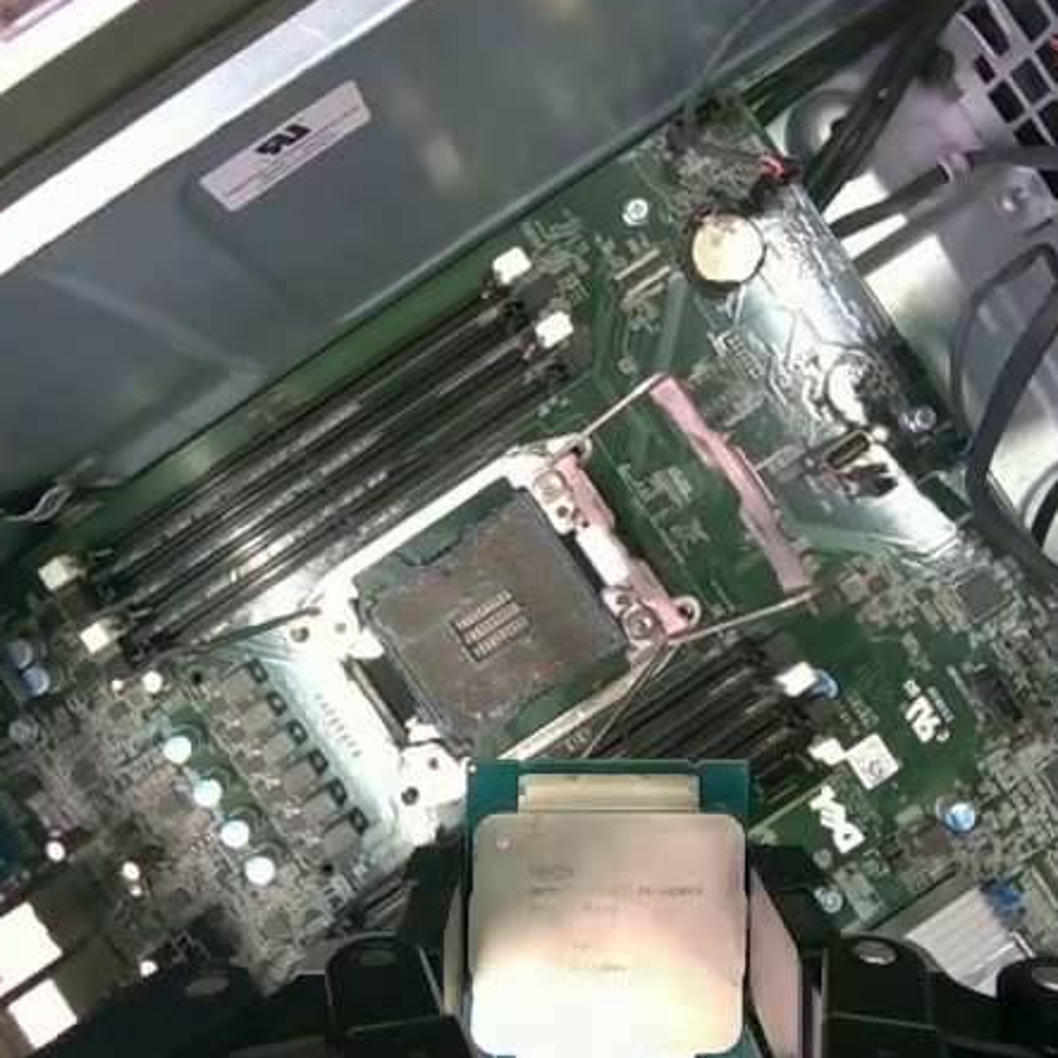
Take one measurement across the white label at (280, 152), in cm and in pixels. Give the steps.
True size ~ 3.0 cm
Edges: (214, 197), (362, 97)
Size in pixels = sqrt((362 - 214)**2 + (197 - 97)**2) = 179 px
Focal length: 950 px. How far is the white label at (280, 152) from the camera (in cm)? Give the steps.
Depth = focal length * true size / size in pixels = 950 * 3.0 / 179 = 15.9 cm
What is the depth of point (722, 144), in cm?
27.1
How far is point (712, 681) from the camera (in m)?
0.269
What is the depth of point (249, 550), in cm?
27.0
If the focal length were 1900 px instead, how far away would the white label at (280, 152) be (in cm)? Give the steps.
Depth = focal length * true size / size in pixels = 1900 * 3.0 / 179 = 31.8 cm
